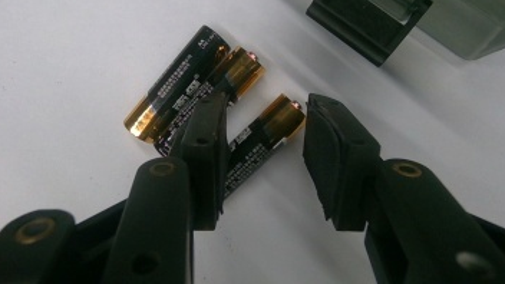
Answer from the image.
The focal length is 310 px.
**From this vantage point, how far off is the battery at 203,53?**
Maybe 11.3 centimetres.

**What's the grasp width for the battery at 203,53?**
Something like 1.4 centimetres.

